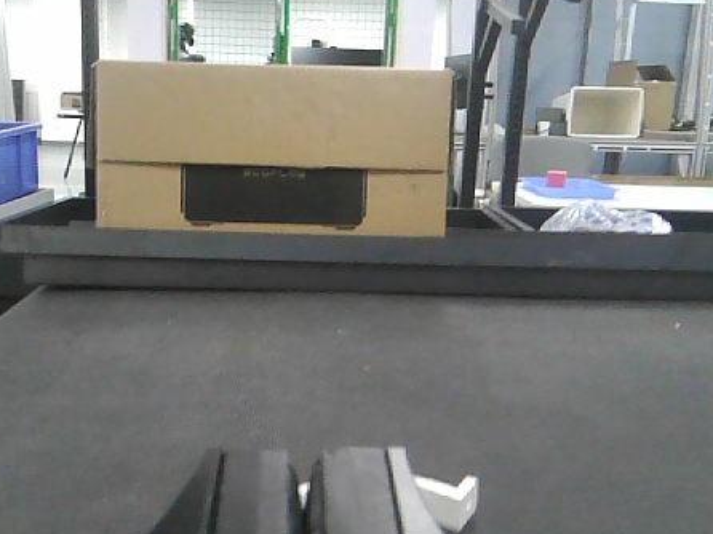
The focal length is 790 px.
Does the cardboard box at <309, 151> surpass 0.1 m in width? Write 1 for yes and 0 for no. 1
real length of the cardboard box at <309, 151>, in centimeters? 46.3
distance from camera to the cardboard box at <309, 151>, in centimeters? 103.1
